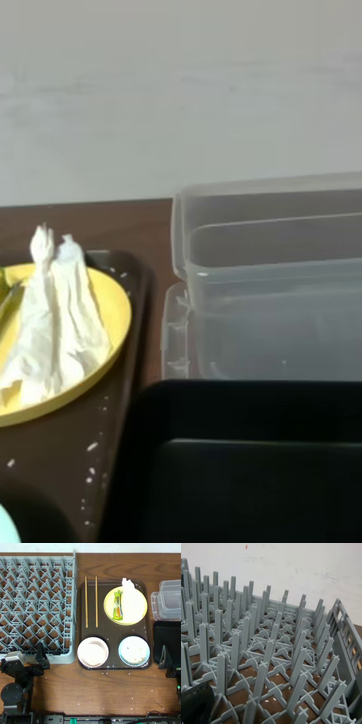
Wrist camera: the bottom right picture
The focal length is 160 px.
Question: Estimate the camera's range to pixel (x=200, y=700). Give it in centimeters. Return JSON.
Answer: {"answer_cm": 8.7}

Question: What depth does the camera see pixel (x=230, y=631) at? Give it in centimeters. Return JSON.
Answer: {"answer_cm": 39.0}

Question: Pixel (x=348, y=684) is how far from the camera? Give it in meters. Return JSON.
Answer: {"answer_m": 0.275}

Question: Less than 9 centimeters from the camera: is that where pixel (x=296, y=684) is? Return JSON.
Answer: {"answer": false}

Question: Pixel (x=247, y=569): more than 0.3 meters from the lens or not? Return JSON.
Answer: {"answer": true}

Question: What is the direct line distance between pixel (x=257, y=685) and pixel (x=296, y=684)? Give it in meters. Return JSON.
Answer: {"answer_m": 0.052}

